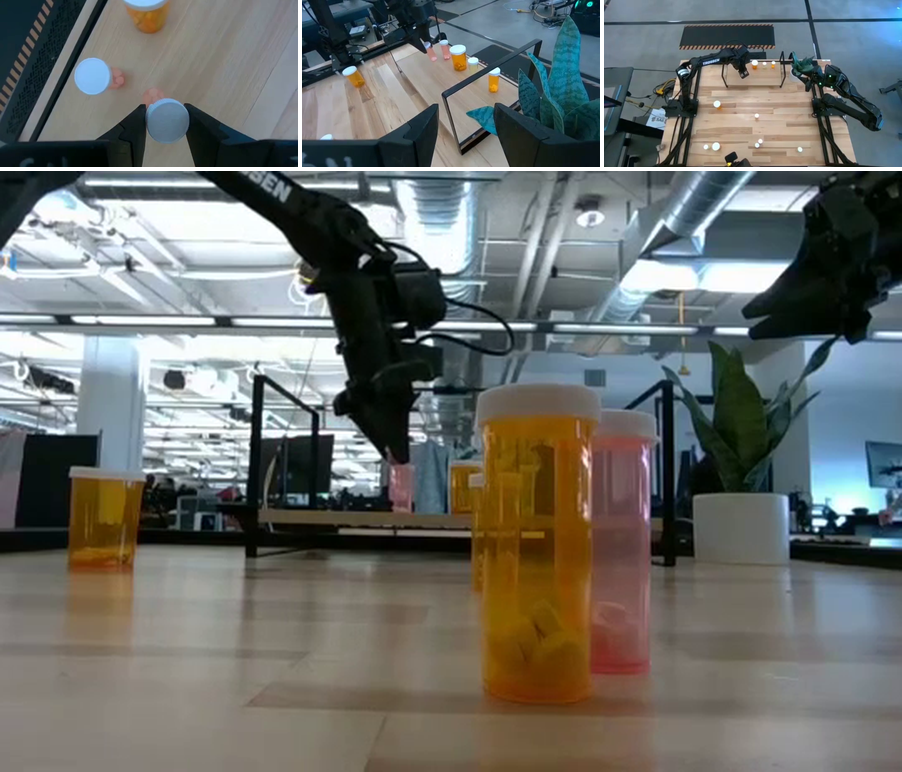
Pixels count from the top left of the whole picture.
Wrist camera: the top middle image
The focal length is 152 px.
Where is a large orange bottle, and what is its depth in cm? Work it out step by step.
Location: (458, 56)
Opposite edges: (456, 44), (462, 70)
Size in pixels = √((462 - 456)² + (70 - 44)²) = 27 px
True size ≈ 7.7 cm
Depth = focal length · true size / size in pixels = 152 · 7.7 / 27 = 43.3 cm
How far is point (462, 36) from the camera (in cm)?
273.8
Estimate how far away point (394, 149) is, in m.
0.04
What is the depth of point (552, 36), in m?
2.26
